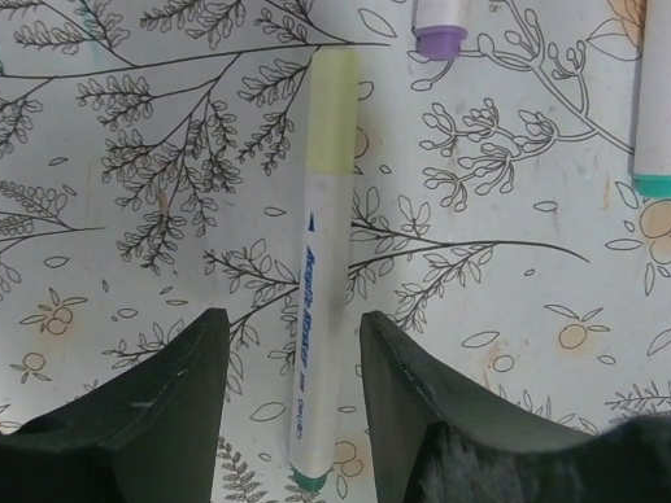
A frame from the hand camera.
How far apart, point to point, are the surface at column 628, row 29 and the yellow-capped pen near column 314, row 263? 105 mm
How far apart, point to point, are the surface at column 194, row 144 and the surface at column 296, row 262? 42 mm
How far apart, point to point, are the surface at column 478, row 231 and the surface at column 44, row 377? 130 mm
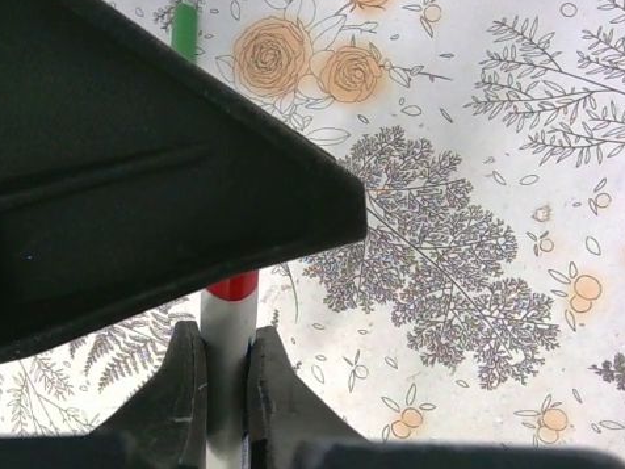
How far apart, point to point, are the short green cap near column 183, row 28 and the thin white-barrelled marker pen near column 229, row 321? 216 mm
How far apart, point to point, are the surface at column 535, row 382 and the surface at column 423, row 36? 164 mm
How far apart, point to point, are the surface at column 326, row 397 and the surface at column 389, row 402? 30 mm
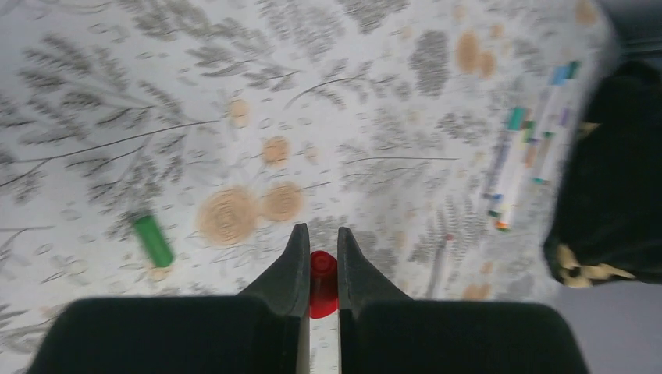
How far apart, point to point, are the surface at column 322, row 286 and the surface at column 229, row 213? 127 mm
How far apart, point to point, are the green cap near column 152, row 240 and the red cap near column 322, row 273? 125 mm
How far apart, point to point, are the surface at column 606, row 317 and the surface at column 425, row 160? 629 mm
